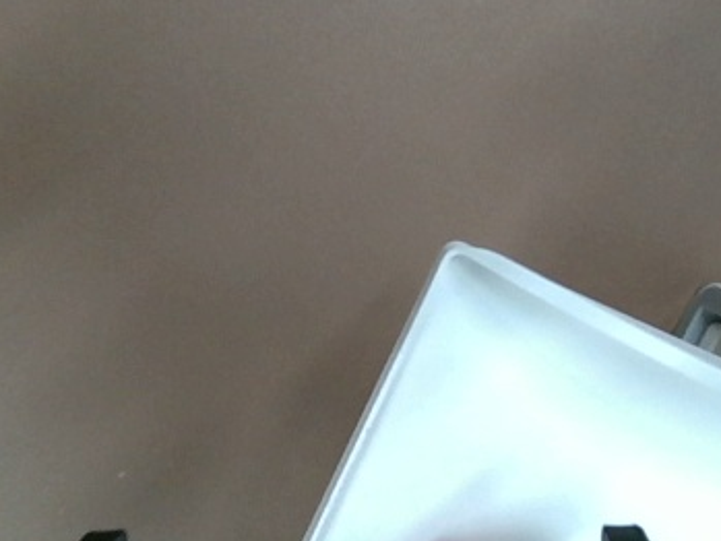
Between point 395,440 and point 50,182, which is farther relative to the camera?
point 50,182

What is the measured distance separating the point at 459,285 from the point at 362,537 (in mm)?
81

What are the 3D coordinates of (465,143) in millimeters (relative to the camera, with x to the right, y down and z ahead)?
(48, -58, 360)

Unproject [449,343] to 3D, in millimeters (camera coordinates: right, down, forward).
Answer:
(25, 20, 222)

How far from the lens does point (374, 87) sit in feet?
1.163

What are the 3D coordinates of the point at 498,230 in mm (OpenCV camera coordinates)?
(65, -19, 369)

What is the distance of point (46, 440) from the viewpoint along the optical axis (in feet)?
1.296

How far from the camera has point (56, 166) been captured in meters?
0.364

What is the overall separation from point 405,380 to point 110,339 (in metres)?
0.204

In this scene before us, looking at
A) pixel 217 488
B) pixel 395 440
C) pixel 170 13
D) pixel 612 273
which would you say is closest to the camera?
pixel 395 440

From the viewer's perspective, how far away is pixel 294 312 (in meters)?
0.379

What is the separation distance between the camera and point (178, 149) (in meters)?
0.362

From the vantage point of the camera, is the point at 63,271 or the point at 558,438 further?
the point at 63,271

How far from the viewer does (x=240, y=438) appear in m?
0.394

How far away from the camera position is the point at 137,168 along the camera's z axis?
36.4 centimetres

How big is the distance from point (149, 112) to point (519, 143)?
16.6 centimetres

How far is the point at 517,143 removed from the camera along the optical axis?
35.9 centimetres

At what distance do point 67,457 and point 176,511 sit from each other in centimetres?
5.9

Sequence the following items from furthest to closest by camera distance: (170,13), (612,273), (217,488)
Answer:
(217,488) > (612,273) > (170,13)

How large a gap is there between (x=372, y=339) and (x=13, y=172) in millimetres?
178

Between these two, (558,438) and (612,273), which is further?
(612,273)

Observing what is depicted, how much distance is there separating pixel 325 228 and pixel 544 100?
0.115 meters

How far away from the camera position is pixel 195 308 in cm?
37.9
